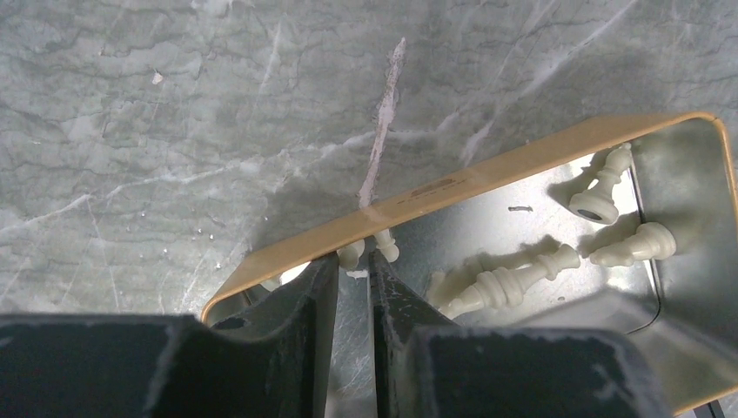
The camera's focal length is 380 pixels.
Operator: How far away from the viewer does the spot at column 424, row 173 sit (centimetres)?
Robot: 17.1cm.
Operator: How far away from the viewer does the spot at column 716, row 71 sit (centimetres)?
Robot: 16.9cm.
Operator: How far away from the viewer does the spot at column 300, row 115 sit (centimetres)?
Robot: 16.2cm.
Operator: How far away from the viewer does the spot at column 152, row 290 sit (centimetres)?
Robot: 17.5cm.
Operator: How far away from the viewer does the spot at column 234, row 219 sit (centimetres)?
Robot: 17.0cm.
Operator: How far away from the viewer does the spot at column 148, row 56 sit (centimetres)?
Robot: 15.3cm.
